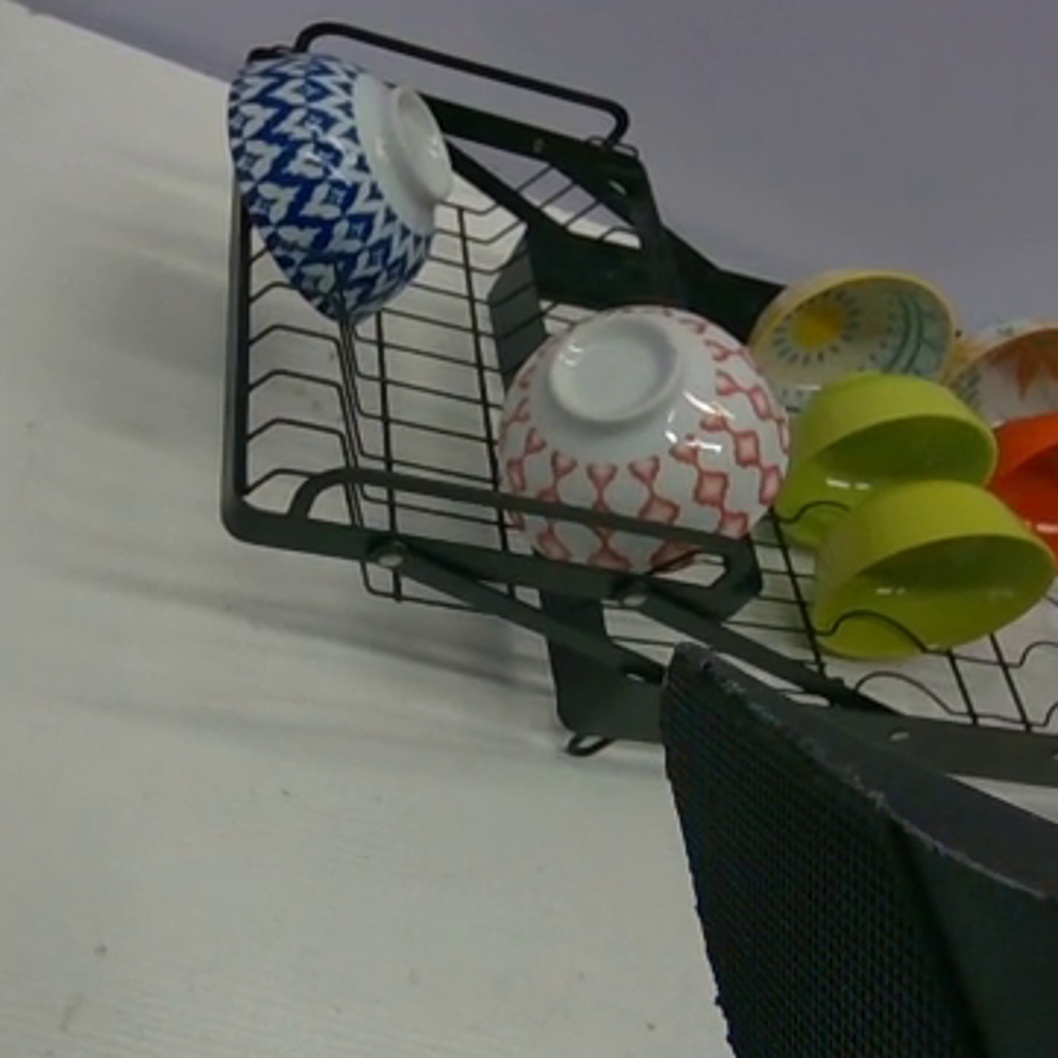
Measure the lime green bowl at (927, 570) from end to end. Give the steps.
Real size ≈ 10.4 cm
Edges: (815, 586), (1045, 543)
Apparent size = √((1045 − 815)² + (586 − 543)²) = 234 px
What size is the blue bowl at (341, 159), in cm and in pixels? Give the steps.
Real size ≈ 10.1 cm
Edges: (297, 53), (392, 293)
Apparent size = √((392 − 297)² + (293 − 53)²) = 258 px
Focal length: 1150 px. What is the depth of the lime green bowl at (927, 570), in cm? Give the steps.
Distance = focal length × real size / apparent size = 1150 × 10.4 / 234 = 51.1 cm
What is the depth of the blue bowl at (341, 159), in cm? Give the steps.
Distance = focal length × real size / apparent size = 1150 × 10.1 / 258 = 45.0 cm
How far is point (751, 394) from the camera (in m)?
0.421
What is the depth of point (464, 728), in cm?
49.7
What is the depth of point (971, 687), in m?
0.596
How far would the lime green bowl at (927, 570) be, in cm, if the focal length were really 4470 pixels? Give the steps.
Distance = focal length × real size / apparent size = 4470 × 10.4 / 234 = 198.7 cm
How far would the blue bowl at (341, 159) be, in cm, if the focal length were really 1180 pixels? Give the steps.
Distance = focal length × real size / apparent size = 1180 × 10.1 / 258 = 46.2 cm
